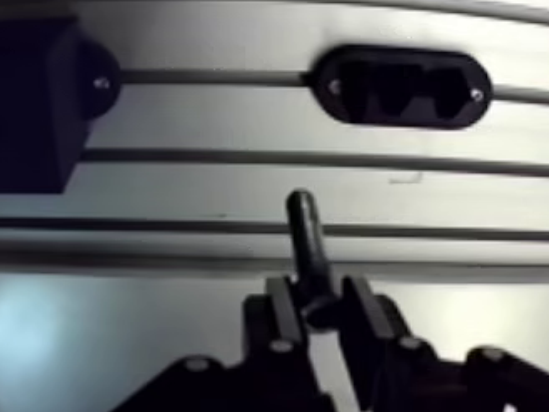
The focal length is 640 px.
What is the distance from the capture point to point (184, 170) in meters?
0.382

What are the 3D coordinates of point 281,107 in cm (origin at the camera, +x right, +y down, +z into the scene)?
(0.4, -5.6, 36.4)

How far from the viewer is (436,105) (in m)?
0.326

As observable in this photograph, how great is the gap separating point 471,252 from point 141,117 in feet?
0.768

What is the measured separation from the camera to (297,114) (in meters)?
0.366

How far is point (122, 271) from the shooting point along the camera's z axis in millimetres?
408

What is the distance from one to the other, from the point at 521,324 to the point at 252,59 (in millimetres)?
272

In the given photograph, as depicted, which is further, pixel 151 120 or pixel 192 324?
pixel 192 324

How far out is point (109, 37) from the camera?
1.106 ft

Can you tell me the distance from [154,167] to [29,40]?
11.8 cm

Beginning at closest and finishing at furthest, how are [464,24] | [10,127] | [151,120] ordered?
[10,127] → [464,24] → [151,120]

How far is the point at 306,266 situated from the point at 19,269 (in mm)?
287

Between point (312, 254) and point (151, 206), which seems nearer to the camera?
point (312, 254)

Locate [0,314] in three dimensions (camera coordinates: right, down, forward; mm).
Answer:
(-193, 76, 420)

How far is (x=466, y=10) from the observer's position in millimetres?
341

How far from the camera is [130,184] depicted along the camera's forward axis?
1.266 ft

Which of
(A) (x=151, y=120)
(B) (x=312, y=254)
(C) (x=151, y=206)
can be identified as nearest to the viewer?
(B) (x=312, y=254)

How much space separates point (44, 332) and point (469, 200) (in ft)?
1.004

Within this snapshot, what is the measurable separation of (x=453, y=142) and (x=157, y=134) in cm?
17.7

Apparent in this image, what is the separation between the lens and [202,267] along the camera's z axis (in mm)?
412

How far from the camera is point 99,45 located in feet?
1.106

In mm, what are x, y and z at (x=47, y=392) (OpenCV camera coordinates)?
(-175, 146, 462)

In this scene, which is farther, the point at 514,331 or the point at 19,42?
the point at 514,331
